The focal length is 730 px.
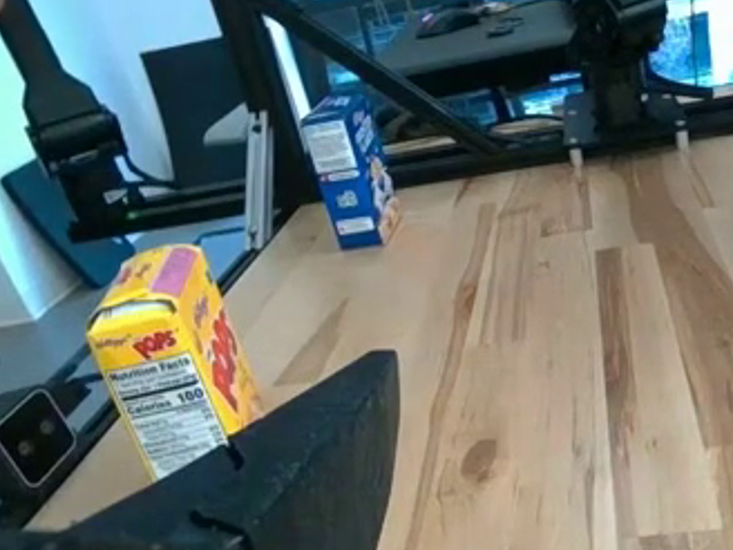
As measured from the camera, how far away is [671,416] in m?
0.346

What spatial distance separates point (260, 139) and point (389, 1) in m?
1.196

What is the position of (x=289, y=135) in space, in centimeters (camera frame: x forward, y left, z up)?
(79.6, 7.7, 14.8)

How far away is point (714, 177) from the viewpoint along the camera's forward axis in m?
0.590

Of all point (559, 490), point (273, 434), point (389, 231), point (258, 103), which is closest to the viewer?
point (273, 434)

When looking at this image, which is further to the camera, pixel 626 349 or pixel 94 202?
pixel 94 202

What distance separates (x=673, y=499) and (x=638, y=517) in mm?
18

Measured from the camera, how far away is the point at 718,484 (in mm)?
299

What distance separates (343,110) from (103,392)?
27.9cm

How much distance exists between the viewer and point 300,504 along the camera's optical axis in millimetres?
73

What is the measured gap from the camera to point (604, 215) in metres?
0.583

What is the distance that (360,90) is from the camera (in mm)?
856

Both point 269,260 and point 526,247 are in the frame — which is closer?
point 526,247

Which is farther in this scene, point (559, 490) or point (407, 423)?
point (407, 423)

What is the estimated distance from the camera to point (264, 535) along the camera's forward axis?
0.066 m

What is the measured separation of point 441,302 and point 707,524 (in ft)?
0.895

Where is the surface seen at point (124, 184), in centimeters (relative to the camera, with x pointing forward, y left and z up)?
(91.3, 27.5, 10.6)

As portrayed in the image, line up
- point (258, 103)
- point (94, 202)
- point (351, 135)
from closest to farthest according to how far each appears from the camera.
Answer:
1. point (351, 135)
2. point (258, 103)
3. point (94, 202)

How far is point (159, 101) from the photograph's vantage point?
12.426ft

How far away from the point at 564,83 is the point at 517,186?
17.21 inches

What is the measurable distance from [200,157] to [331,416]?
12.814ft

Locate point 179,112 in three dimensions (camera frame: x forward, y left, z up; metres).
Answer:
(3.781, 0.888, 0.798)

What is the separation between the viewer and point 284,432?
0.267 feet
